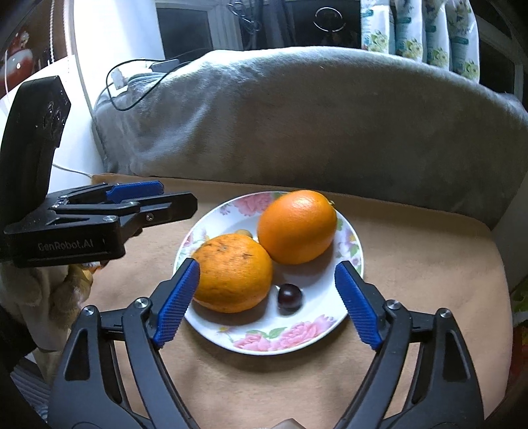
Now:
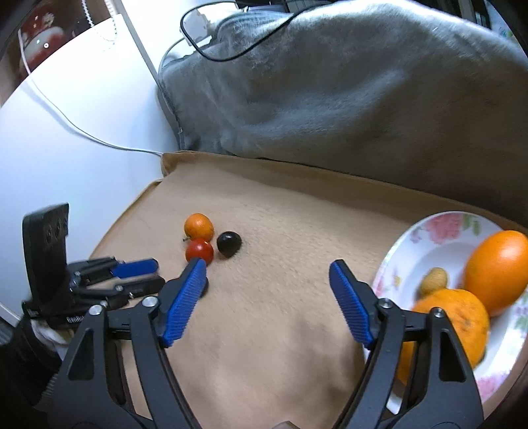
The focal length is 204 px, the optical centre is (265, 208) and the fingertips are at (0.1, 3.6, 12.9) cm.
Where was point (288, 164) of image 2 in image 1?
[165, 178]
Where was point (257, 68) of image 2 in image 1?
[143, 114]
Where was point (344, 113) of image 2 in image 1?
[182, 138]
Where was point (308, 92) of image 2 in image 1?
[168, 127]
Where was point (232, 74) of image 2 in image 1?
[131, 117]
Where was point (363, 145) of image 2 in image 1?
[195, 157]
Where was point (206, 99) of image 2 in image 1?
[121, 134]
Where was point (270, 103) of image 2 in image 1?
[150, 136]
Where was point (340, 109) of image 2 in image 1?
[180, 136]
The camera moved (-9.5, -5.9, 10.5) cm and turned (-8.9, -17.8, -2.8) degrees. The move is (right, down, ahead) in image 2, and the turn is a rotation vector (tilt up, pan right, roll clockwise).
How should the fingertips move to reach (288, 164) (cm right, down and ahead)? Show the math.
Match in image 1: (165, 178)
Lens distortion: too large to triangulate
Estimated depth ≈ 25.3 cm
Right of the camera ≈ 3.0 cm
Down from the camera ≈ -5.7 cm
Offset = (right, down, depth) - fingertips = (3.0, -5.7, 25.3) - (0.1, 3.6, 12.9) = (2.9, -9.3, 12.4) cm
Would closing now pinch that exact spot? no
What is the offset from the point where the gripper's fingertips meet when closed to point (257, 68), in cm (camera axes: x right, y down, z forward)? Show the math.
Match in image 1: (143, 114)
Lens distortion: too large to triangulate
Estimated depth ≈ 17.1 cm
Right of the camera ≈ -0.8 cm
Down from the camera ≈ -14.3 cm
Offset = (right, down, depth) - fingertips = (-0.8, -14.3, 17.1) - (0.1, 3.6, 12.9) = (-0.9, -17.9, 4.2) cm
Would closing now pinch that exact spot? no
